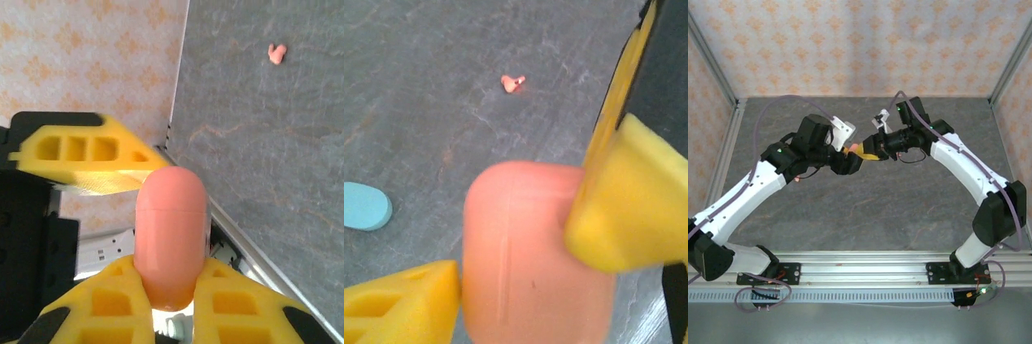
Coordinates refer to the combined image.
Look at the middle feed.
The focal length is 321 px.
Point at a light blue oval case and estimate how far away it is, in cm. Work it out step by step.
Location: (355, 207)
Edges: (350, 227), (363, 184)
Size in the image = sqrt((363 - 350)^2 + (227 - 184)^2) = 45 px
Real size ≈ 4.1 cm
Depth = focal length * real size / size in the image = 321 * 4.1 / 45 = 29.2 cm
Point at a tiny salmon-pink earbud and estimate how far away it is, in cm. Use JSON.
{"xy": [513, 82], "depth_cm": 39.9}
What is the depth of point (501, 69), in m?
0.415
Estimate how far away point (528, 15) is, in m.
0.458
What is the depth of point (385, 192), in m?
0.331
